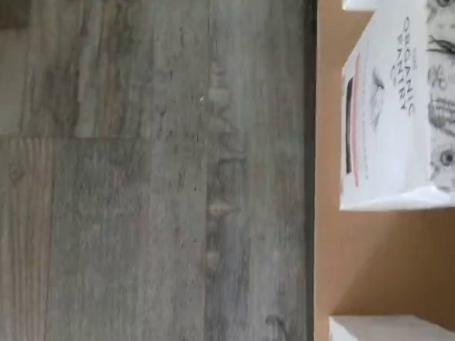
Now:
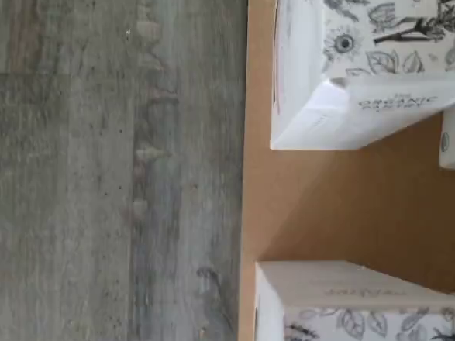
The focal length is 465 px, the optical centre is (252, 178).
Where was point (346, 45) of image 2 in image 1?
[450, 159]
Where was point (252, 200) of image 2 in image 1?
[324, 256]
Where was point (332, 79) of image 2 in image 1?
[438, 186]
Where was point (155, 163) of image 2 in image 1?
[226, 217]
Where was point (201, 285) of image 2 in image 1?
[269, 333]
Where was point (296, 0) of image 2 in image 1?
[386, 101]
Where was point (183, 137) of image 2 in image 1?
[251, 193]
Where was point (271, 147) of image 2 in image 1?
[341, 208]
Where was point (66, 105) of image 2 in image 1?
[147, 166]
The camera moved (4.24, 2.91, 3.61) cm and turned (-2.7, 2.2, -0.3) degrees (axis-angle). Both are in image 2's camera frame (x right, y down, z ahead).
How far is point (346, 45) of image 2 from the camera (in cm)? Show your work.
In image 1: (450, 159)
Lens distortion: small
Without the rotation = (450, 159) rotated by (2.7, -2.2, 0.3) degrees = (430, 138)
Shift in y = 138 − 45 = 93 px
Pixels from centre = 138 − 178 = -40 px
Depth = (focal length × move down − pixels from centre × move ahead) / shift = (465 × 2.91 − (-40) × 3.61) / 93 = (1353.15 − (-144.4)) / 93 = 1497.55 / 93 = 16.1 cm
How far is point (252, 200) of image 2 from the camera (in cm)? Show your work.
In image 1: (324, 256)
Lens distortion: small
Without the rotation = (324, 256) rotated by (2.7, -2.2, 0.3) degrees = (305, 234)
Shift in x = 305 − 252 = 53 px
Pixels from centre = 305 − 252 = 53 px
Depth = (focal length × move right − pixels from centre × move ahead) / shift = (465 × 4.24 − 53 × 3.61) / 53 = (1971.6 − 191.33) / 53 = 1780.27 / 53 = 33.6 cm
